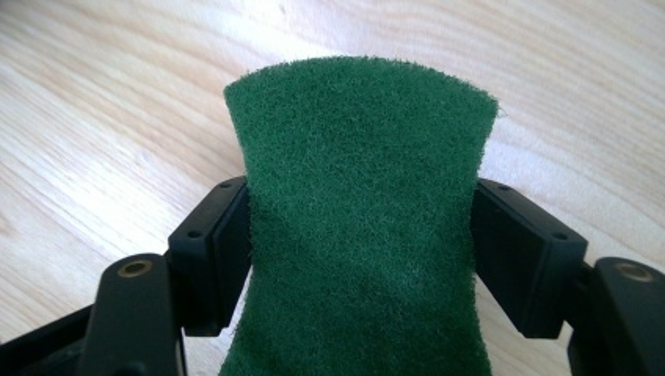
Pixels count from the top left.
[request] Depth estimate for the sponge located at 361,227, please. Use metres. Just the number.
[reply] 0.081
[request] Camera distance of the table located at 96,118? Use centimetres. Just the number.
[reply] 12.7
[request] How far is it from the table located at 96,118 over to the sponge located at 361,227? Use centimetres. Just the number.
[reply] 11.1
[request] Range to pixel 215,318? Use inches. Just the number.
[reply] 2.7
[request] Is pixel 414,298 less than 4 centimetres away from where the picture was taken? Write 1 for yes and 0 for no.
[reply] 0
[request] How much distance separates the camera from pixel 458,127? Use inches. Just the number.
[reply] 3.2
